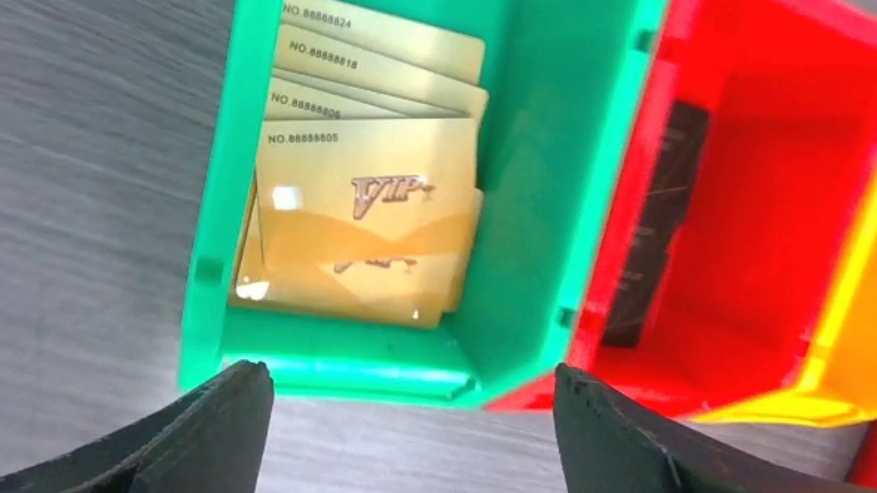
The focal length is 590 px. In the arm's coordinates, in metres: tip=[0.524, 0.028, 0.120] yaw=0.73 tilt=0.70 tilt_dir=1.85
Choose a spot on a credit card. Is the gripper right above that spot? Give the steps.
Credit card: at (351, 189)
Where the gripper would land: (331, 294)
Gap right in the picture ≈ 0.009 m
Gap up in the picture ≈ 0.042 m
Picture right, in the arm's axes = (cos(yaw), sin(yaw)) = (cos(0.73), sin(0.73)) = (0.745, 0.667)
Picture up, in the arm's axes = (-sin(yaw), cos(yaw)) = (-0.667, 0.745)
Move = gap right × picture right + gap up × picture up = 0.009 × (0.745, 0.667) + 0.042 × (-0.667, 0.745) = (-0.021, 0.037) m
New position = tip + move = (0.524, 0.028) + (-0.021, 0.037) = (0.503, 0.065) m
Distance to move = √((-0.021)² + 0.037²) = 0.043 m
Lined up (within 0.02 m)? 0.043 ≥ 0.02, so no
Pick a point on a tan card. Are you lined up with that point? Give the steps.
Tan card: at (449, 54)
Where the gripper would land: (331, 294)
Gap right in the picture ≈ 0.051 m
Gap up in the picture ≈ 0.093 m
Picture right, in the arm's axes = (cos(yaw), sin(yaw)) = (cos(0.73), sin(0.73)) = (0.745, 0.667)
Picture up, in the arm's axes = (-sin(yaw), cos(yaw)) = (-0.667, 0.745)
Move = gap right × picture right + gap up × picture up = 0.051 × (0.745, 0.667) + 0.093 × (-0.667, 0.745) = (-0.024, 0.103) m
New position = tip + move = (0.524, 0.028) + (-0.024, 0.103) = (0.500, 0.131) m
Distance to move = √((-0.024)² + 0.103²) = 0.106 m
Lined up (within 0.02 m)? 0.106 ≥ 0.02, so no
